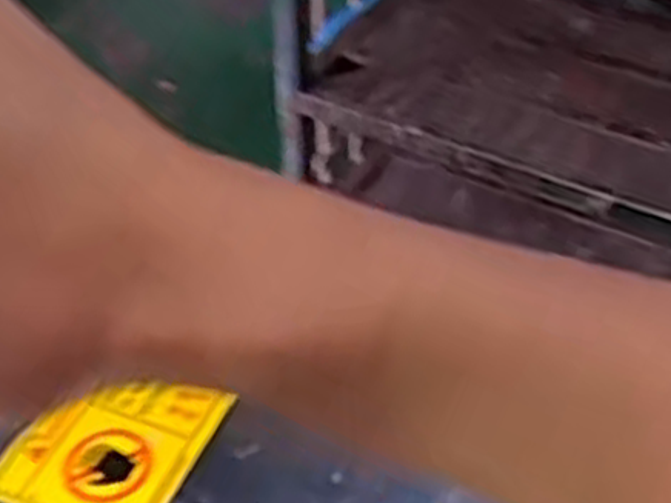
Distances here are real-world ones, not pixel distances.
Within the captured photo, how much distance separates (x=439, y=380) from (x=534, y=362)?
0.018m

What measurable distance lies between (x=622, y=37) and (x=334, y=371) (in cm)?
95.2

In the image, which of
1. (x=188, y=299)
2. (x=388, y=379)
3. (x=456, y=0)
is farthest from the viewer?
(x=456, y=0)

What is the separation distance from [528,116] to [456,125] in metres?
0.073

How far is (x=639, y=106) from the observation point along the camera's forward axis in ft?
3.505

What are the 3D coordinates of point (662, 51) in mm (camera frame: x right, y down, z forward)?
(320, -196, 1047)

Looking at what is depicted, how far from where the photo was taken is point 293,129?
1102 millimetres

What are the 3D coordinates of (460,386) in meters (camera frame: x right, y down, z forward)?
(0.022, 0.024, 0.190)

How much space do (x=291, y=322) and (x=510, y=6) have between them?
3.248 ft

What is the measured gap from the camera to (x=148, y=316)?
0.517ft

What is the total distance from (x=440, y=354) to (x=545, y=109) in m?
0.880

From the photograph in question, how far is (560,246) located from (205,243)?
1.030 meters

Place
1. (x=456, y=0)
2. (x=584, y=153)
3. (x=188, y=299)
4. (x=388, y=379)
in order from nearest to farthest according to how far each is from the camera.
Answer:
1. (x=188, y=299)
2. (x=388, y=379)
3. (x=584, y=153)
4. (x=456, y=0)

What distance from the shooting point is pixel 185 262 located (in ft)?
0.533

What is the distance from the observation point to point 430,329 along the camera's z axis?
0.588 feet

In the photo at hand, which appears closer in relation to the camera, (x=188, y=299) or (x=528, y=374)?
(x=188, y=299)

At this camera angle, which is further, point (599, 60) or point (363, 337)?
point (599, 60)

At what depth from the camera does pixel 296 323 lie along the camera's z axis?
6.67 inches

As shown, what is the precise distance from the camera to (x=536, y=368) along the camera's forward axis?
0.631ft

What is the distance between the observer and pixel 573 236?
118.6 centimetres

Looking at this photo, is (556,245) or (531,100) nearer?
(531,100)

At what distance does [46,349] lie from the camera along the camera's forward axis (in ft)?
0.489

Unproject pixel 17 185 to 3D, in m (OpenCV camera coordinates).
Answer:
(-0.042, -0.009, 0.142)
